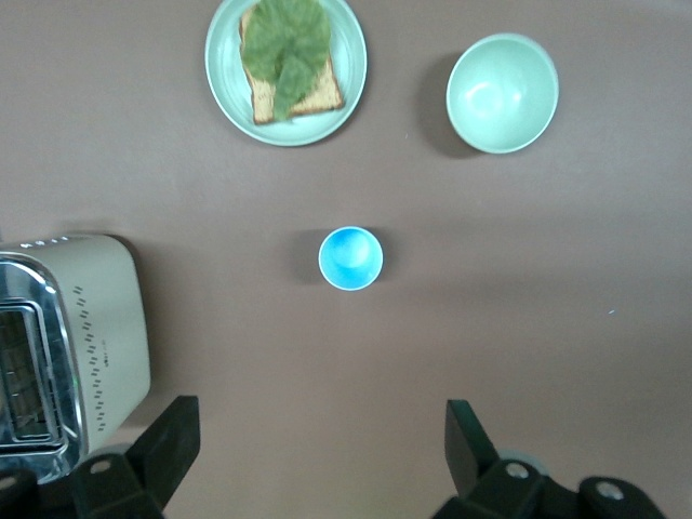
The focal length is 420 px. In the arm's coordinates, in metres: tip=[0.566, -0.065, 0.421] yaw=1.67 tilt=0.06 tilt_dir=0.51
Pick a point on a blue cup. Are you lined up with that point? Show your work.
Blue cup: pixel (349, 258)
Where the gripper would land: (334, 267)
Gap right in the image ≈ 0.022 m
Gap up in the image ≈ 0.008 m
Image right, in the arm's axes = (cos(yaw), sin(yaw)) = (cos(1.67), sin(1.67)) = (-0.099, 0.995)
Image up, in the arm's axes = (-sin(yaw), cos(yaw)) = (-0.995, -0.099)
Move = gap right · image right + gap up · image up = 0.022 · (-0.099, 0.995) + 0.008 · (-0.995, -0.099) = (-0.010, 0.021) m
Target = tip + move = (0.566, -0.065) + (-0.010, 0.021) = (0.556, -0.044) m
Length of the move = √((-0.010)² + 0.021²) = 0.023 m
Lined up (within 0.02 m)? 0.023 ≥ 0.02, so no
